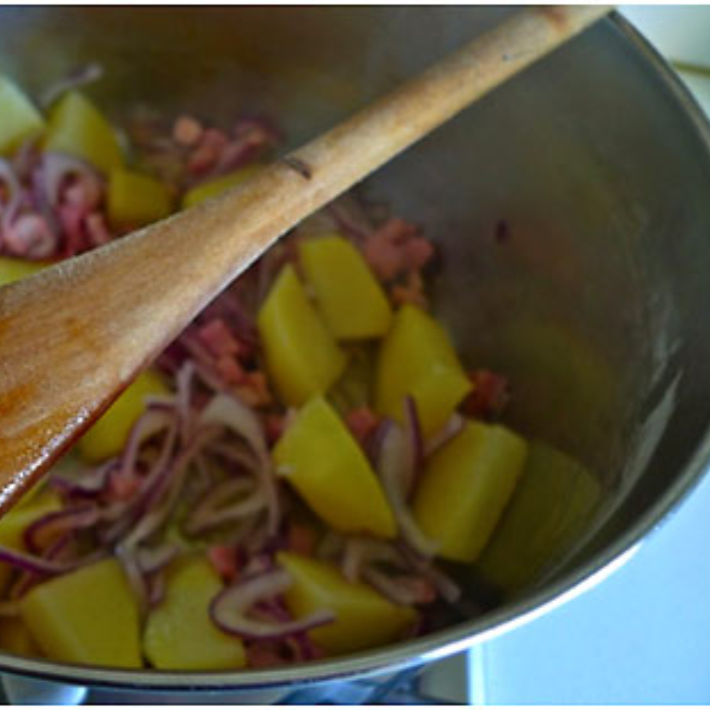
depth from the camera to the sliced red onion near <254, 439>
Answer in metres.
About 0.391 meters
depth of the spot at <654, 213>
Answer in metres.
About 0.362 meters
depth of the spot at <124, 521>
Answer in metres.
About 0.381 meters
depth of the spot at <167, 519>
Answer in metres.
About 0.388 meters
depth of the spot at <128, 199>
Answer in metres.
About 0.424 meters
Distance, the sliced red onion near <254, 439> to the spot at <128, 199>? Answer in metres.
About 0.071 meters
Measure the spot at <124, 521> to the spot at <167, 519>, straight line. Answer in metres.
About 0.012 meters
